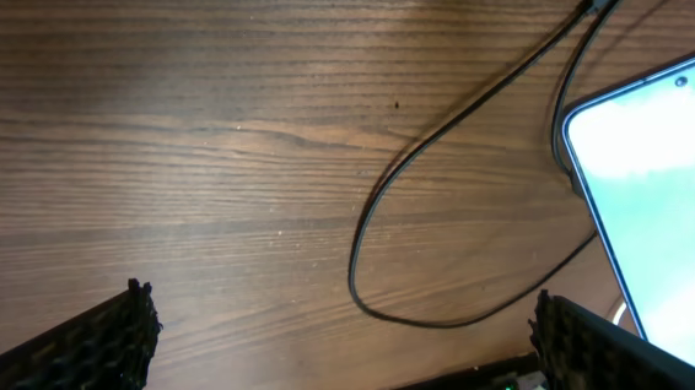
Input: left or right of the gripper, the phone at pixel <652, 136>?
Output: right
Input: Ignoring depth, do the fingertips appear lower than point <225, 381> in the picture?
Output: no
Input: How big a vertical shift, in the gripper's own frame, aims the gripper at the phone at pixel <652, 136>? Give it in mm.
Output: up: 23
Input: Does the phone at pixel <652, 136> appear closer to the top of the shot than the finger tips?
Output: yes
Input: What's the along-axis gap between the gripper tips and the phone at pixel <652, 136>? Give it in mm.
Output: 57
